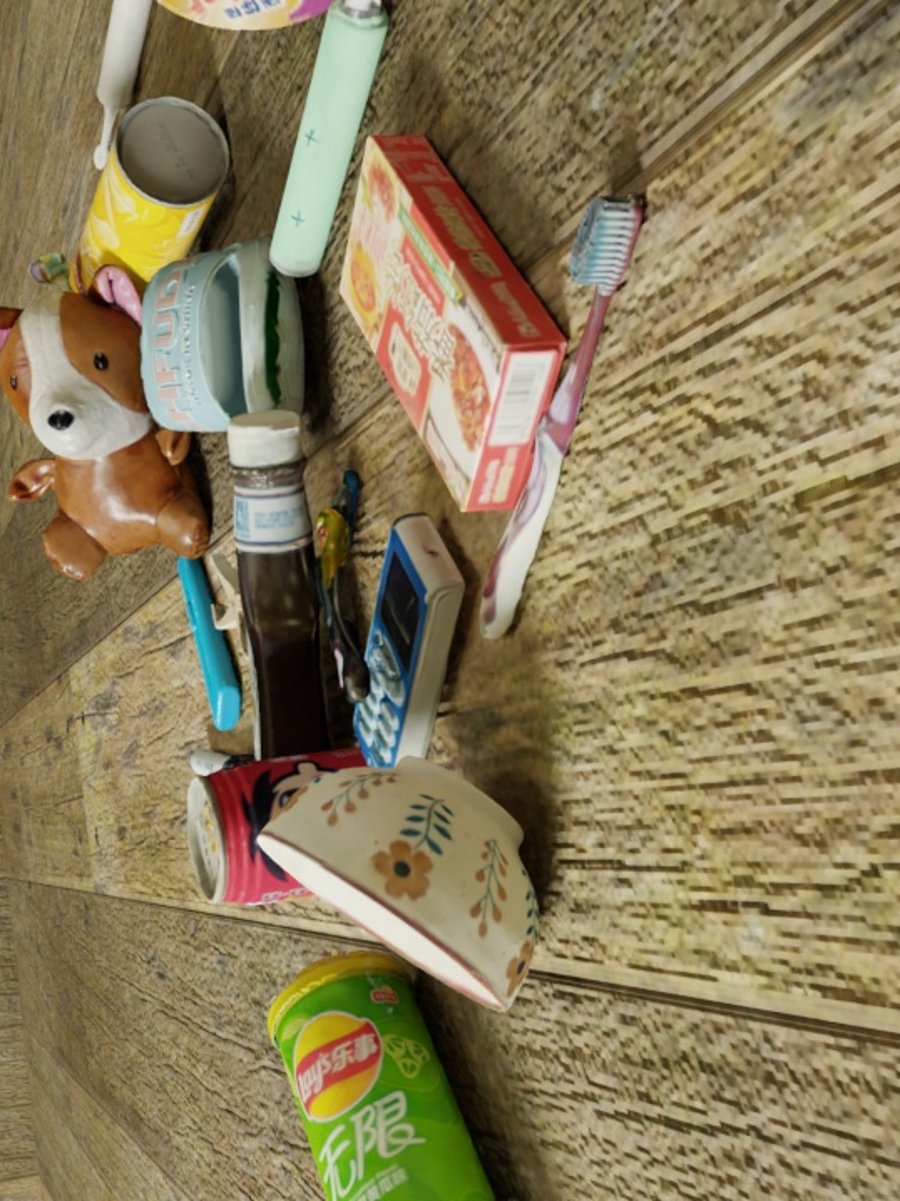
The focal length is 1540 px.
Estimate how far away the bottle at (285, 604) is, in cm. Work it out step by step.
Opposite edges: (263, 411), (296, 754)
Physical size parallel to the image plane ≈ 17.2 cm
Size in pixels = √((296 − 263)² + (754 − 411)²) = 345 px
Depth = focal length × physical size ÷ size in pixels = 1540 × 17.2 ÷ 345 = 76.8 cm
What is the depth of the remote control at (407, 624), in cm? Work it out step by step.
Opposite edges: (428, 516), (378, 767)
Physical size parallel to the image plane ≈ 11.0 cm
Size in pixels = √((428 − 378)² + (767 − 516)²) = 256 px
Depth = focal length × physical size ÷ size in pixels = 1540 × 11.0 ÷ 256 = 66.2 cm
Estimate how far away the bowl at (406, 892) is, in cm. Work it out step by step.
Opposite edges: (277, 786), (529, 967)
Physical size parallel to the image plane ≈ 11.9 cm
Size in pixels = √((529 − 277)² + (967 − 786)²) = 310 px
Depth = focal length × physical size ÷ size in pixels = 1540 × 11.9 ÷ 310 = 59.1 cm
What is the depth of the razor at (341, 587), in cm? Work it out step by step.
Opposite edges: (343, 472), (352, 705)
Physical size parallel to the image plane ≈ 10.5 cm
Size in pixels = √((352 − 343)² + (705 − 472)²) = 233 px
Depth = focal length × physical size ÷ size in pixels = 1540 × 10.5 ÷ 233 = 69.4 cm
